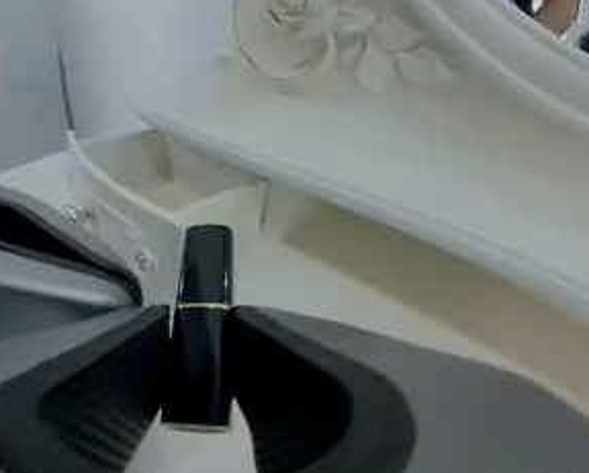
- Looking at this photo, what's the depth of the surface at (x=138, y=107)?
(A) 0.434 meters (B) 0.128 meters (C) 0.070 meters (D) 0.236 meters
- D
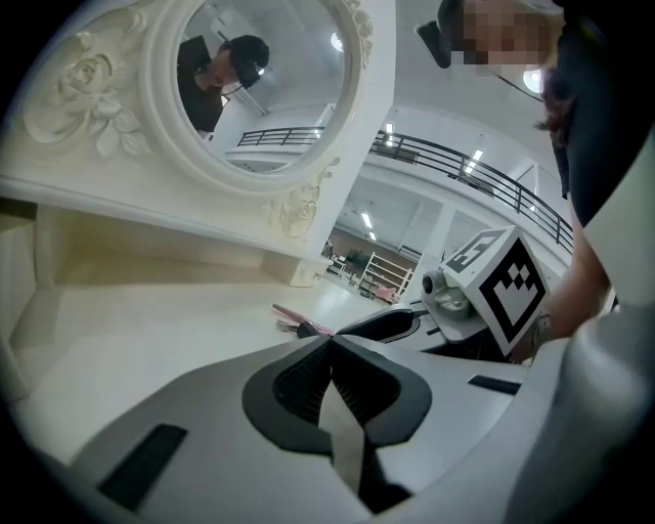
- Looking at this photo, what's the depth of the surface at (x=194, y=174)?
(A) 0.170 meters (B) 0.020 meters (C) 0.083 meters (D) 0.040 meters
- A
